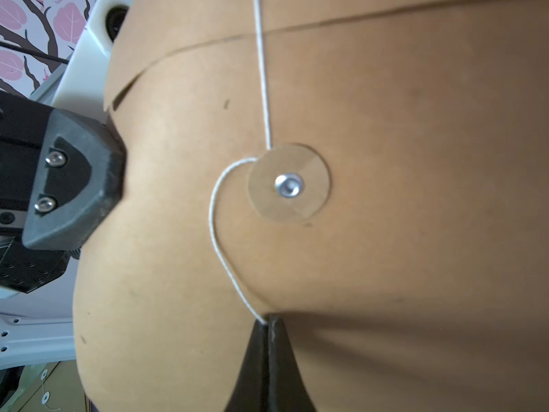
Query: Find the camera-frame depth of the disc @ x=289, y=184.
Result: ~73 mm.
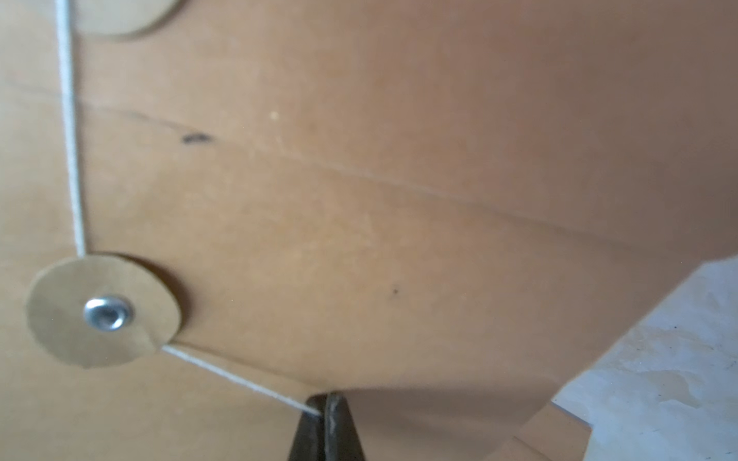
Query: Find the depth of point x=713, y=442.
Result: ~343 mm.
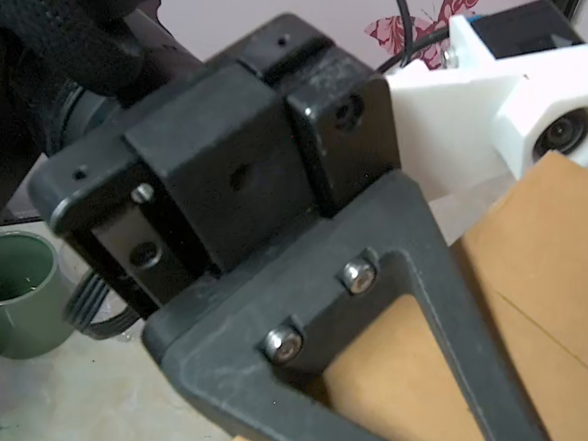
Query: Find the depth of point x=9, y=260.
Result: ~558 mm.
